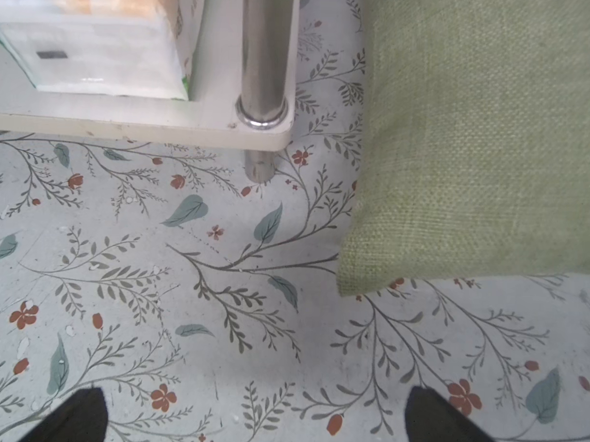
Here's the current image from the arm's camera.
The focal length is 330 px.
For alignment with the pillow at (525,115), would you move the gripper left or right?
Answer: Right
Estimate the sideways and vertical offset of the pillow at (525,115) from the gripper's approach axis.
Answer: 4.5 inches to the right / 2.5 inches up
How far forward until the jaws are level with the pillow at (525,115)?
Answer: 3.2 inches
